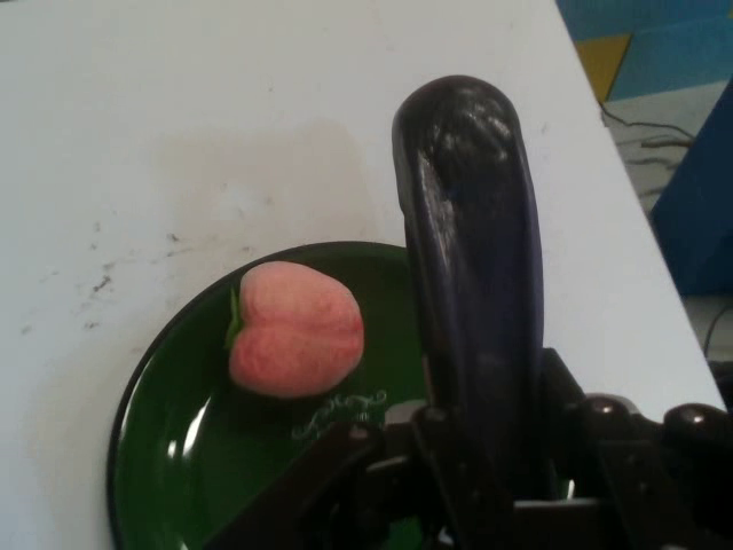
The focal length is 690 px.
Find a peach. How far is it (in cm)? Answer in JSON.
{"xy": [299, 344], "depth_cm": 33.6}
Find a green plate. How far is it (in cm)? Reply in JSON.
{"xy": [199, 444], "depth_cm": 35.5}
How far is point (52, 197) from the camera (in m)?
0.432
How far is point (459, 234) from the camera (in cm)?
17.5
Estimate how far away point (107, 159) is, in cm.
44.5
